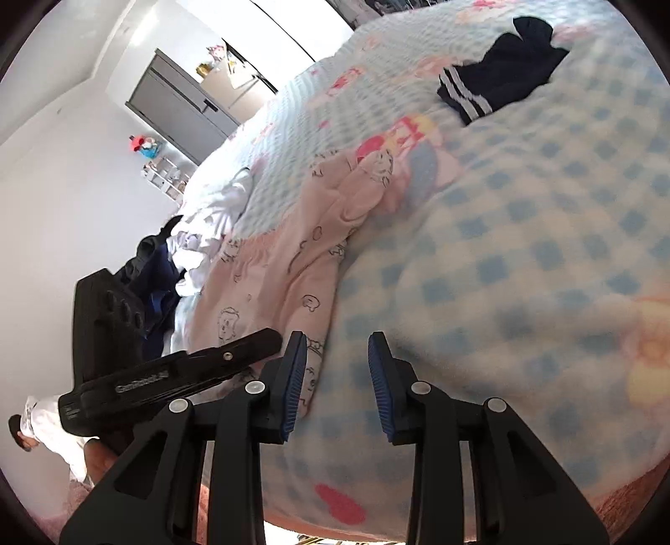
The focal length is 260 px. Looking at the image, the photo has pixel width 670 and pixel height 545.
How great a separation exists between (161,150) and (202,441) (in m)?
3.032

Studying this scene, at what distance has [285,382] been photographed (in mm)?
84

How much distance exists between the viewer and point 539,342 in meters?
0.071

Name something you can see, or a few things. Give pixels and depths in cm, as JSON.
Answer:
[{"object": "bare checked blanket", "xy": [523, 260], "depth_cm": 8.6}]

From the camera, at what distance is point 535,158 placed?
0.102 m

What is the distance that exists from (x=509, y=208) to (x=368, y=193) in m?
0.098

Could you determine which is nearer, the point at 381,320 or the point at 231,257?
the point at 381,320

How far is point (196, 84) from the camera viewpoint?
1935 mm

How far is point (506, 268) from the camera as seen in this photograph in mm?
90

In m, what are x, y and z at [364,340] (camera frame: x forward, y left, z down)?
(0.131, -0.016, 0.035)

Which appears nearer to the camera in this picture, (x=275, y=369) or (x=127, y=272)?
(x=275, y=369)

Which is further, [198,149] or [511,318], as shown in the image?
[198,149]

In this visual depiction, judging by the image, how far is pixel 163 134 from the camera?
7.420 ft

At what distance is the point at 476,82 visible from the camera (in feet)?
0.626

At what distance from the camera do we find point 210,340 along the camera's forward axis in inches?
8.00

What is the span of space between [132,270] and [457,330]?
456 millimetres

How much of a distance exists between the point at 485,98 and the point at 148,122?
135.55 inches

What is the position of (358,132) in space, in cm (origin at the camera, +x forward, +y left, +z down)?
(27.2, -3.0, -16.7)
